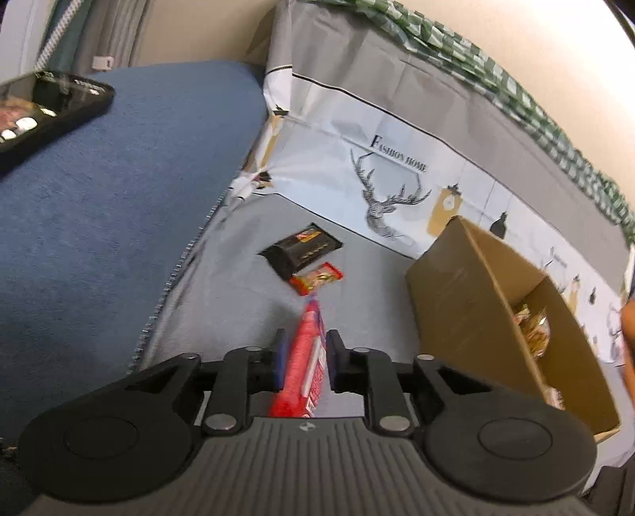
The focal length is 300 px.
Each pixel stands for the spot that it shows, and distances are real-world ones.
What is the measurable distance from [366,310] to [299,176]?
0.30m

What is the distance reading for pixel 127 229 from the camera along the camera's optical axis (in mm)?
127

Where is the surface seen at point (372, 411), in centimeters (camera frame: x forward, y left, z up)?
(6.4, -1.5, -3.5)

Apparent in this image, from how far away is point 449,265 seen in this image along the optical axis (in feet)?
1.19

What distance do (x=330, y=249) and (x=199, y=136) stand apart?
0.762 ft

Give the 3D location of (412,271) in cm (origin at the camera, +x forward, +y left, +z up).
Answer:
(44.6, -16.2, -1.1)

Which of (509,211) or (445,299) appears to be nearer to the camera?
(445,299)

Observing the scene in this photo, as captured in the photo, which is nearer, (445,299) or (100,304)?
(100,304)

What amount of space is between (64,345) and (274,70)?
49.0 centimetres

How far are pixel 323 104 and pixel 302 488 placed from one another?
0.59 meters

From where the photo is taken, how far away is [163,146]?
0.17 m

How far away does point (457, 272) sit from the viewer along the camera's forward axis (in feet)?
1.11

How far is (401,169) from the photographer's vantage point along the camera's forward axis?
1.866 ft

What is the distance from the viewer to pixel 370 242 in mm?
484

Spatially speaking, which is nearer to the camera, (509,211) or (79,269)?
(79,269)

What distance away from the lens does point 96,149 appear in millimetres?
115

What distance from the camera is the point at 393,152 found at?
56.0 centimetres
